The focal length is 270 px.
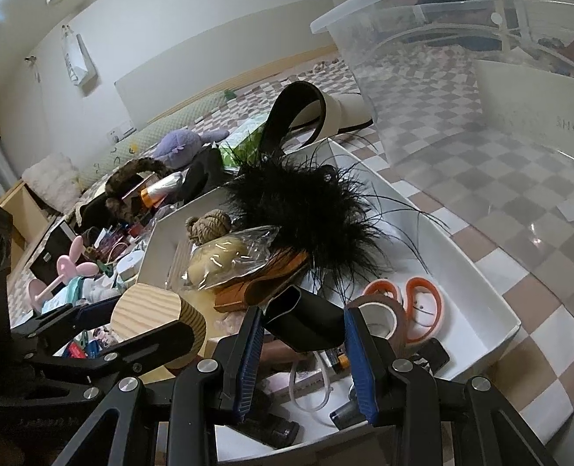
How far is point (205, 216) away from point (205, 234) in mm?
23

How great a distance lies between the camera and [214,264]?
217 millimetres

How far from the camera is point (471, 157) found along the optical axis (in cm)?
15.9

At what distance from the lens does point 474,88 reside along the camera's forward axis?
0.116 meters

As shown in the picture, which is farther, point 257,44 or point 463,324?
point 257,44

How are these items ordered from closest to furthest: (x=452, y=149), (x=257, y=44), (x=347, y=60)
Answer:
(x=452, y=149)
(x=347, y=60)
(x=257, y=44)

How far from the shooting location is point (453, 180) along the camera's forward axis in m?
0.198

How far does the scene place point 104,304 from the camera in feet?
0.568

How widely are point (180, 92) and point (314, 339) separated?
136.7 centimetres

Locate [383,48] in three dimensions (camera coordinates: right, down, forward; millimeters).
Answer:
(75, -152, 173)

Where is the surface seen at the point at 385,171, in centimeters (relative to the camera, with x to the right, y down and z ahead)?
(12.4, -8.0, 32.4)

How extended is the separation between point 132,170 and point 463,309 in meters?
0.589

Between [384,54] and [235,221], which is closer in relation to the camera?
[384,54]

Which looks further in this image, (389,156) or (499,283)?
(389,156)

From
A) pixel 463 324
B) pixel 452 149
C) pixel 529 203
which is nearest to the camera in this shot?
pixel 529 203

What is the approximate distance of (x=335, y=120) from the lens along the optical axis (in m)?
0.400

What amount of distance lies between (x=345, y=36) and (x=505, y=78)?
17.4 centimetres

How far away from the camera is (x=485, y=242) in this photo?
183 millimetres

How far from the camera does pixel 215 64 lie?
1.089 meters

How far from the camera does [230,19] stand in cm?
96.8

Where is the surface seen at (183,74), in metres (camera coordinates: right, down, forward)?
(-0.508, -0.769, 1.080)

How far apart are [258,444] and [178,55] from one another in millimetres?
1417

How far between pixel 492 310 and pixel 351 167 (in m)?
0.217
